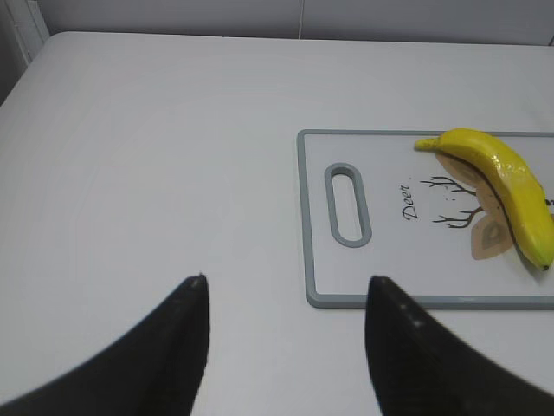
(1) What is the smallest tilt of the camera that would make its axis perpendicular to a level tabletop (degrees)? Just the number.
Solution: 39
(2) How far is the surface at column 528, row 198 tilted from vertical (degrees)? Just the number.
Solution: 74
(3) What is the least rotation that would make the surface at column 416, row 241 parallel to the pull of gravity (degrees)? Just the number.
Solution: 89
